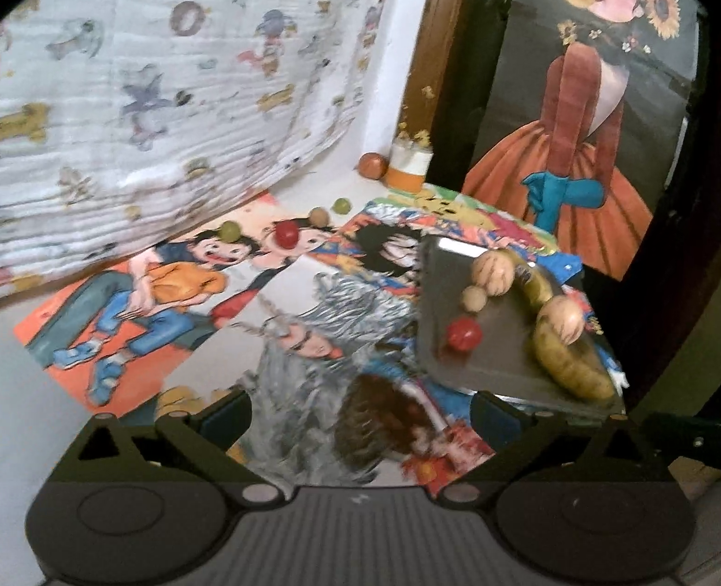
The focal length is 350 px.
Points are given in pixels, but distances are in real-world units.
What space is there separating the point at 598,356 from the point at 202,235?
1.502 ft

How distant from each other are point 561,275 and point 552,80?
65.4 centimetres

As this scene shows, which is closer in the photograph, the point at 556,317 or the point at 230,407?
the point at 230,407

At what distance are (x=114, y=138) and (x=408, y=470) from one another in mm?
314

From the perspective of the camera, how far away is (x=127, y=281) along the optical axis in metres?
0.26

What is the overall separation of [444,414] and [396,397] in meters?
0.04

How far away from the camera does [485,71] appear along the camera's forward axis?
774mm

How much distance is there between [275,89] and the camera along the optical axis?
1.164 ft

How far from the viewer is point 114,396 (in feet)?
0.55

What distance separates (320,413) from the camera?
0.20 meters

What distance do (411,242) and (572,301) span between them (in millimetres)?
233

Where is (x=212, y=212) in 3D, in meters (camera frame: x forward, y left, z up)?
(0.365, 0.171, 0.094)

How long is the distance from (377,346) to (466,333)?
0.08 m

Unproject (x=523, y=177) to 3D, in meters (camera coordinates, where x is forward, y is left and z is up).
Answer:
(0.877, -0.471, 0.340)

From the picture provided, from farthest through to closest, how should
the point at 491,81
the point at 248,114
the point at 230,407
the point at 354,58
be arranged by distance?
the point at 491,81 > the point at 354,58 > the point at 248,114 > the point at 230,407

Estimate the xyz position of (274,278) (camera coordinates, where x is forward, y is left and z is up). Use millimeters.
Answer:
(309, 79, 14)

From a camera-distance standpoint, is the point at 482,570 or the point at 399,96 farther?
the point at 399,96

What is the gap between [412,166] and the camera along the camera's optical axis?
663 millimetres

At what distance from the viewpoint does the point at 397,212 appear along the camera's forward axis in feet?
1.84

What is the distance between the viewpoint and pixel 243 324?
254 millimetres

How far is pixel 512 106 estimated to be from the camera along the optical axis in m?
0.79

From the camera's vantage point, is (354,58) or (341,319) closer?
(341,319)

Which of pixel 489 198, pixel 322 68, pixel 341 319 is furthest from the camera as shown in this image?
pixel 489 198
